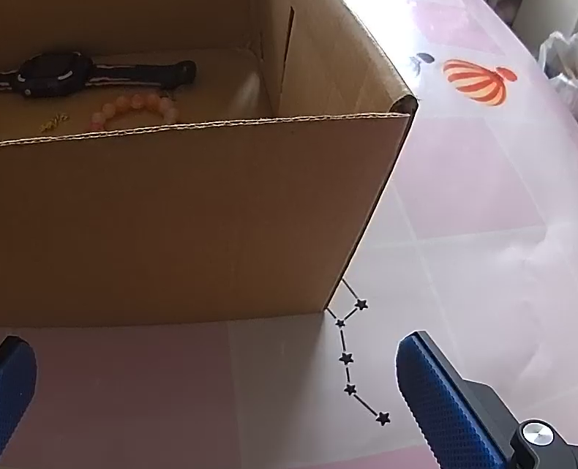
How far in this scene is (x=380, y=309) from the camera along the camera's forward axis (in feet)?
0.729

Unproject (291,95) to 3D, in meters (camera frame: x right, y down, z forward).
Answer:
(0.003, -0.078, 0.247)

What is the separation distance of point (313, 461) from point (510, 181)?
0.230 meters

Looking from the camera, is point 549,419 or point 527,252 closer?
point 549,419

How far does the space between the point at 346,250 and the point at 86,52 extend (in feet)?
0.900

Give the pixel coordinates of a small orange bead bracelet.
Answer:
(134, 103)

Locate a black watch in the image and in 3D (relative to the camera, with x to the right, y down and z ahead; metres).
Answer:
(53, 75), at (-0.173, -0.119, 0.288)

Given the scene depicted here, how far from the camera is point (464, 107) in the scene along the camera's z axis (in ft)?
1.101

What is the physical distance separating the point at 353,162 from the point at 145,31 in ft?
0.867

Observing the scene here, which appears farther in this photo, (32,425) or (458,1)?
(458,1)

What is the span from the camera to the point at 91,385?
17.8 centimetres

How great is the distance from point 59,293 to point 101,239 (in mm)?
45

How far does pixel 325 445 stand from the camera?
0.592ft

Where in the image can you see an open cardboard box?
[61, 242]

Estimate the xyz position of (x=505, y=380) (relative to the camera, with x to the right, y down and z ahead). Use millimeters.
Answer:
(117, 76, 209)

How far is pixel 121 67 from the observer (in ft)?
1.031

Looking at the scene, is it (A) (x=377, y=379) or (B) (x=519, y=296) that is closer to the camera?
(A) (x=377, y=379)

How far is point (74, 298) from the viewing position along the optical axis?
170 millimetres

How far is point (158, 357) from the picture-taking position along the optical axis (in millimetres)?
192

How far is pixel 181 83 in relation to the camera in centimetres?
31.5
